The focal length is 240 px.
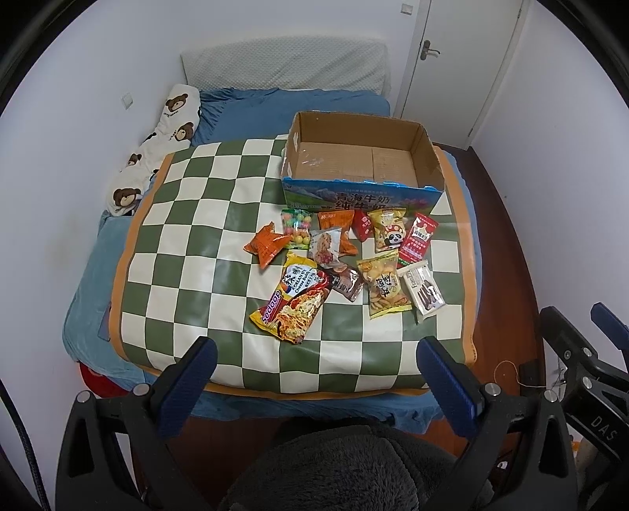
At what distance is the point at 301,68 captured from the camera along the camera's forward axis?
127.8 centimetres

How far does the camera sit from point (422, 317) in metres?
0.392

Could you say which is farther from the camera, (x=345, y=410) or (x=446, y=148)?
(x=446, y=148)

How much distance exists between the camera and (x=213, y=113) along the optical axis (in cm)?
124.4

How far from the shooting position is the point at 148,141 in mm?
1006

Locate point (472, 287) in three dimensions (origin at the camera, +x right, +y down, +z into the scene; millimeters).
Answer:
(335, 48, 434)

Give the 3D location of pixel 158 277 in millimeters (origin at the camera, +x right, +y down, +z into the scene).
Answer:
(-324, 27, 423)

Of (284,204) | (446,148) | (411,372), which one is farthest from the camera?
(446,148)

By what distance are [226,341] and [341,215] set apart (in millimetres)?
328

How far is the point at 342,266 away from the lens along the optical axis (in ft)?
1.459

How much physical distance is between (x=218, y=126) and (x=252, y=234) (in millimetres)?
1137

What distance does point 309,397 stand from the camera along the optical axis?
451 millimetres

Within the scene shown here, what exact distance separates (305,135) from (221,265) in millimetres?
404

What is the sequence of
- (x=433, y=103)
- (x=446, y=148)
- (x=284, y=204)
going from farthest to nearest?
(x=446, y=148)
(x=433, y=103)
(x=284, y=204)

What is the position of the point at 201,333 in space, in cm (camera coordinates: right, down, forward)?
(-21.2, 12.7, 40.3)

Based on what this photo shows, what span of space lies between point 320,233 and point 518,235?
6.200 ft

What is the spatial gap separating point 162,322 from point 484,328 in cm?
153.4

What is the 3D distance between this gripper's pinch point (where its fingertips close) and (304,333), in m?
0.284

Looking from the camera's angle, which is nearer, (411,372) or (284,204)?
(411,372)

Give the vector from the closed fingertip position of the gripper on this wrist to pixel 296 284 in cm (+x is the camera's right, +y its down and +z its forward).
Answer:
(-3.3, -0.1, 28.6)

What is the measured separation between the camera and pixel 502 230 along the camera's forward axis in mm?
1468

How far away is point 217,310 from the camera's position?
1.373 ft

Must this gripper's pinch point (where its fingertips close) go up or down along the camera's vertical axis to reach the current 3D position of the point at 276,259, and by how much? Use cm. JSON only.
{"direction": "up", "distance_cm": 4.5}

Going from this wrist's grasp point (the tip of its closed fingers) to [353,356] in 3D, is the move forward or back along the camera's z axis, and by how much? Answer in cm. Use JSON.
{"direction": "forward", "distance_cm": 26.2}

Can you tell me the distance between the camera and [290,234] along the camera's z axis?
0.465 m

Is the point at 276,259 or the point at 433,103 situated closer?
the point at 276,259

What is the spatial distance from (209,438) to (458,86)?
2.835m
